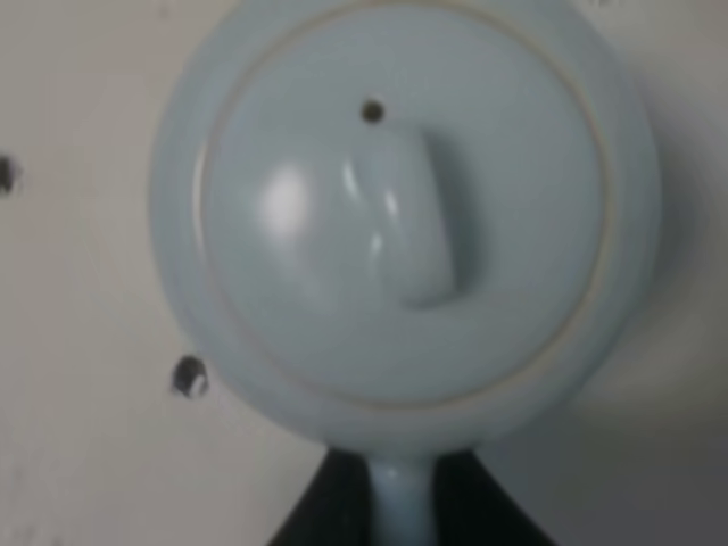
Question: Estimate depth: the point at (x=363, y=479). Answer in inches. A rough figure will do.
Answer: 4 inches

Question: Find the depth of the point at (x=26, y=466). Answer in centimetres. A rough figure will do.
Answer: 18 centimetres

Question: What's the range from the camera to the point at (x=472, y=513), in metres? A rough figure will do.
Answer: 0.09 metres

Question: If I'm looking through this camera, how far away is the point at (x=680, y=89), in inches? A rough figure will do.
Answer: 6 inches

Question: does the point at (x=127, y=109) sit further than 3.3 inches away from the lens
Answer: Yes

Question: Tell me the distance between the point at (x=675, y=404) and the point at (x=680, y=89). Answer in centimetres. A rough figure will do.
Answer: 7 centimetres

